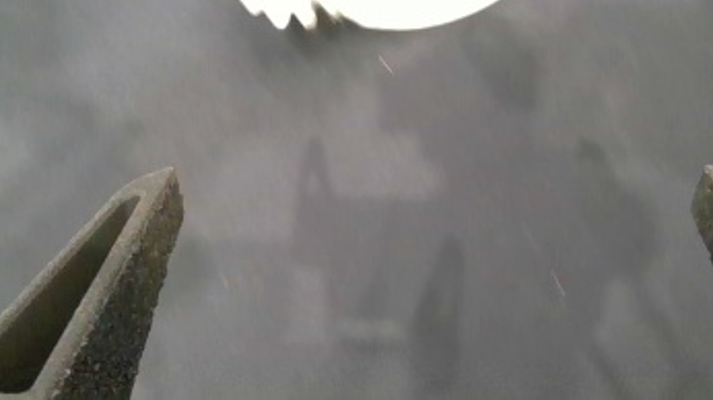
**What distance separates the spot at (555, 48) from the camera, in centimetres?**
roughly 24.5cm

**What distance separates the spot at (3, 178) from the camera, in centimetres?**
roughly 30.0cm

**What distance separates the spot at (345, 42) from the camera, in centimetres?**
roughly 25.9cm

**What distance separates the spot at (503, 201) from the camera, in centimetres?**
roughly 25.8cm

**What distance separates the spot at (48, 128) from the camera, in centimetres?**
roughly 29.1cm

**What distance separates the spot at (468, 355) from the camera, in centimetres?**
roughly 27.2cm

